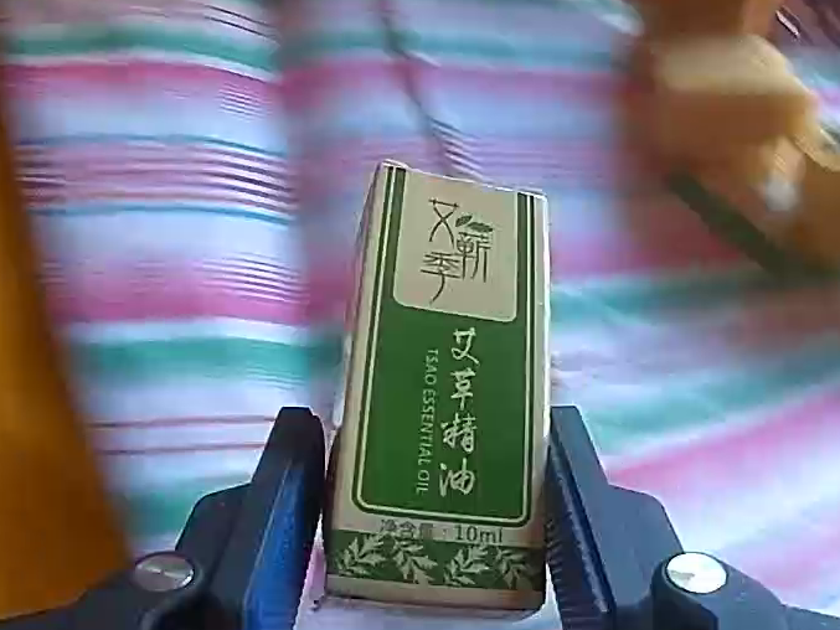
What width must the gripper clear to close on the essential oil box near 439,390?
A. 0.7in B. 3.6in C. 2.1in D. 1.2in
D

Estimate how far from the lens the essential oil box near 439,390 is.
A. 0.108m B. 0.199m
A

